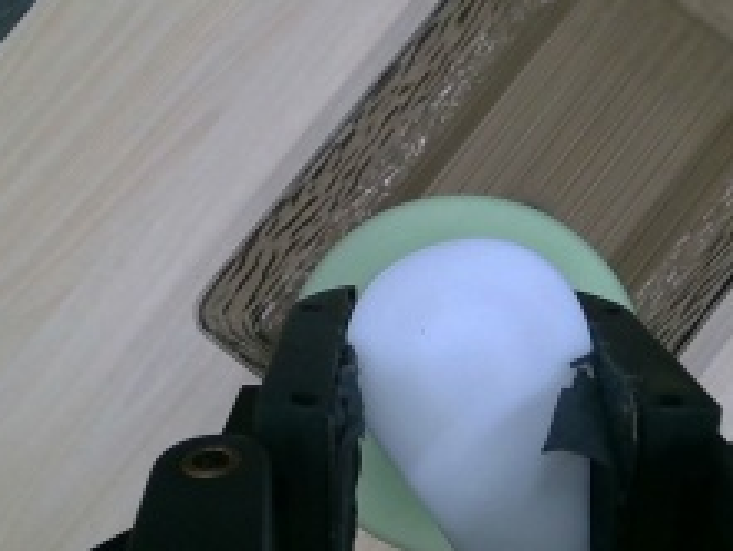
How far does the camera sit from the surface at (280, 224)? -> 11.4 inches from the camera.
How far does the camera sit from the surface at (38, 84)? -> 15.1 inches from the camera.
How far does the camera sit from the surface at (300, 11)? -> 14.8 inches from the camera.
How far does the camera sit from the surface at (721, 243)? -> 12.2 inches from the camera.
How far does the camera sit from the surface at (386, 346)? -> 3.9 inches from the camera.
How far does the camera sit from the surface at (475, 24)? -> 13.4 inches from the camera.
